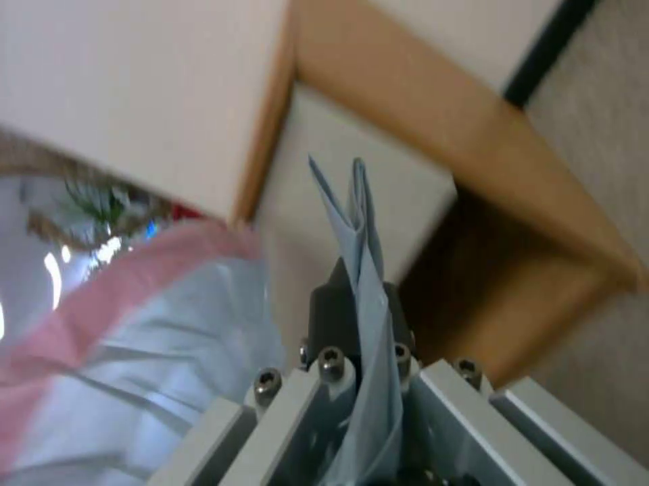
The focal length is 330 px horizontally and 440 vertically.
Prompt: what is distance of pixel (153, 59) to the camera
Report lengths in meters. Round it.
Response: 0.54 m

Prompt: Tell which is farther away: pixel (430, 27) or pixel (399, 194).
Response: pixel (430, 27)

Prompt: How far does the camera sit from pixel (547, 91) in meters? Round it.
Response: 0.56 m

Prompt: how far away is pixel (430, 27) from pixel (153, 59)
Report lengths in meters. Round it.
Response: 0.46 m

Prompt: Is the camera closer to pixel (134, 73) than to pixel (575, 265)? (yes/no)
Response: no

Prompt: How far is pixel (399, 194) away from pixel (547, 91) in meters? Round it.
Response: 0.45 m

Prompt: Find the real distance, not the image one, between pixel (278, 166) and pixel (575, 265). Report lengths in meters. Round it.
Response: 0.37 m

